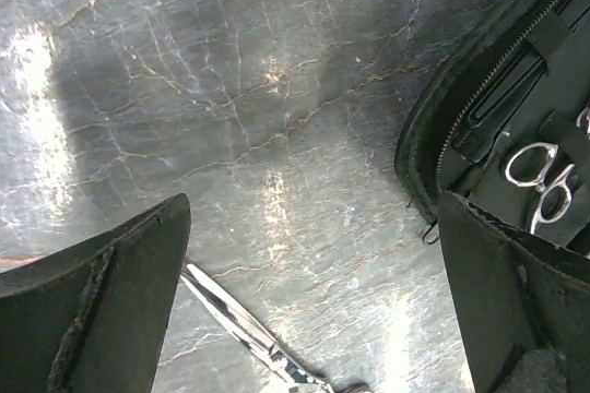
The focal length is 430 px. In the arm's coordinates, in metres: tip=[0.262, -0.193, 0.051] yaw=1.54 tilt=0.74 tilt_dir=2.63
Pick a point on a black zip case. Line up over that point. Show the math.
Black zip case: pixel (554, 80)
Going straight down, the gripper lands at: (277, 174)
Offset right in the picture: about 0.157 m
Offset up in the picture: about 0.036 m
Picture right, in the arm's axes = (cos(yaw), sin(yaw)) = (cos(1.54), sin(1.54)) = (0.031, 1.000)
Picture up, in the arm's axes = (-sin(yaw), cos(yaw)) = (-1.000, 0.031)
Move = offset right * picture right + offset up * picture up = 0.157 * (0.031, 1.000) + 0.036 * (-1.000, 0.031) = (-0.031, 0.158) m
Goal = tip + move = (0.262, -0.193) + (-0.031, 0.158) = (0.231, -0.035) m
Distance to move = sqrt((-0.031)^2 + 0.158^2) = 0.161 m
Already lined up (within 0.02 m)? 0.161 >= 0.02, so no
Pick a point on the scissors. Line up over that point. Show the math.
Scissors: pixel (233, 317)
Going straight down, the gripper lands at: (277, 174)
Offset right in the picture: about -0.023 m
Offset up in the picture: about -0.068 m
Picture right, in the arm's axes = (cos(yaw), sin(yaw)) = (cos(1.54), sin(1.54)) = (0.031, 1.000)
Picture up, in the arm's axes = (-sin(yaw), cos(yaw)) = (-1.000, 0.031)
Move = offset right * picture right + offset up * picture up = -0.023 * (0.031, 1.000) + (-0.068) * (-1.000, 0.031) = (0.067, -0.025) m
Goal = tip + move = (0.262, -0.193) + (0.067, -0.025) = (0.329, -0.218) m
Distance to move = sqrt(0.067^2 + (-0.025)^2) = 0.072 m
Already lined up (within 0.02 m)? 0.072 >= 0.02, so no
